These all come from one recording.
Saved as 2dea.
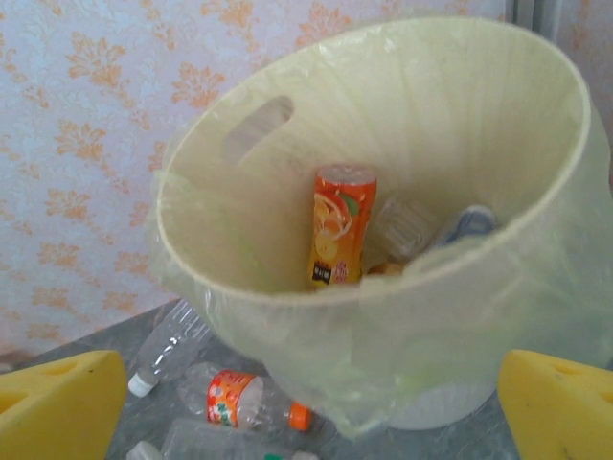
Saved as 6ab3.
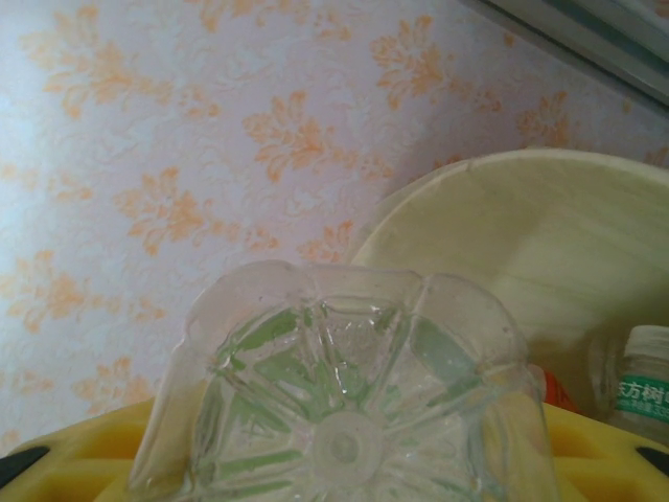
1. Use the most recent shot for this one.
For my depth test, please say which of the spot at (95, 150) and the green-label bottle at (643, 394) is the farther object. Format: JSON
{"result": "spot at (95, 150)"}
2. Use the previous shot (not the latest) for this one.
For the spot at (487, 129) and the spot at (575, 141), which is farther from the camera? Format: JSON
{"result": "spot at (487, 129)"}
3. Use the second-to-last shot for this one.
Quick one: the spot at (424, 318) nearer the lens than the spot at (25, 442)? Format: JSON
{"result": false}
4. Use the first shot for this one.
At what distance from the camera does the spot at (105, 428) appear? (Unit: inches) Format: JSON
{"result_in": 3.4}
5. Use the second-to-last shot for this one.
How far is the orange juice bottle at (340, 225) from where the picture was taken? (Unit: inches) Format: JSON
{"result_in": 14.8}
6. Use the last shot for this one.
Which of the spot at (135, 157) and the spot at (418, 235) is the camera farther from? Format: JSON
{"result": "spot at (135, 157)"}
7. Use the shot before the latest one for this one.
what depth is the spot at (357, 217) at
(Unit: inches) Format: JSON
{"result_in": 14.7}
